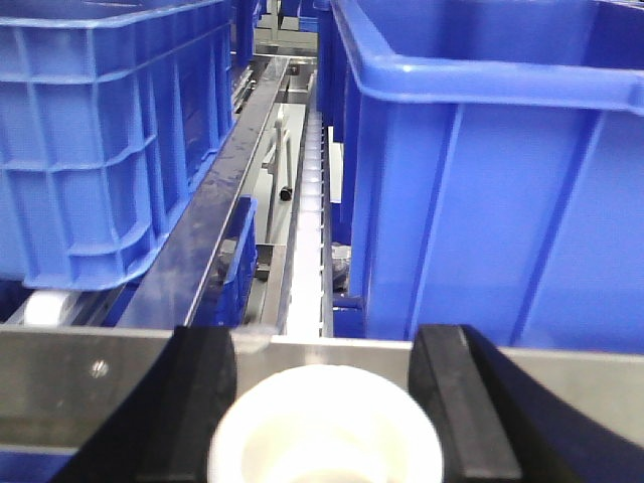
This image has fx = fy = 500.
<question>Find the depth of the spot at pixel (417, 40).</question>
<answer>618 millimeters</answer>
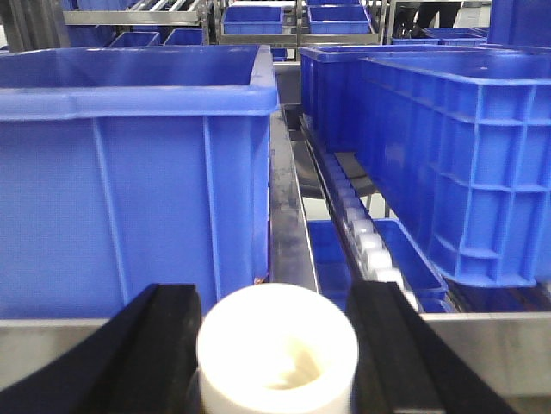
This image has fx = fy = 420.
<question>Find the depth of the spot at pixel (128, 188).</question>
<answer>267 millimeters</answer>
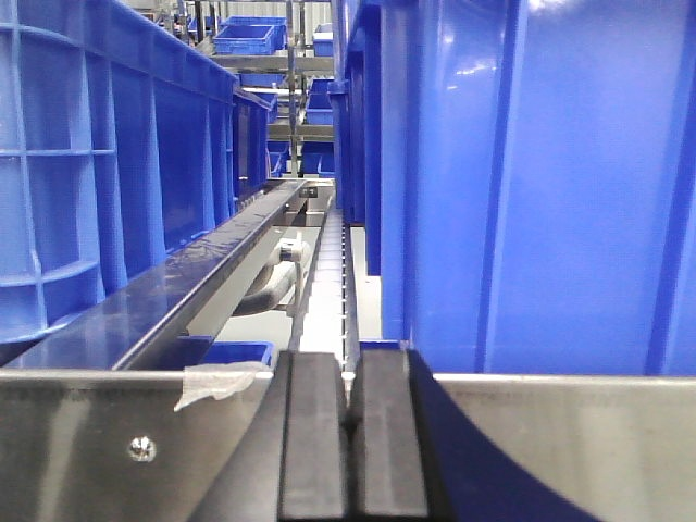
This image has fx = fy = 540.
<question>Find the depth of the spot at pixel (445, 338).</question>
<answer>197 millimeters</answer>
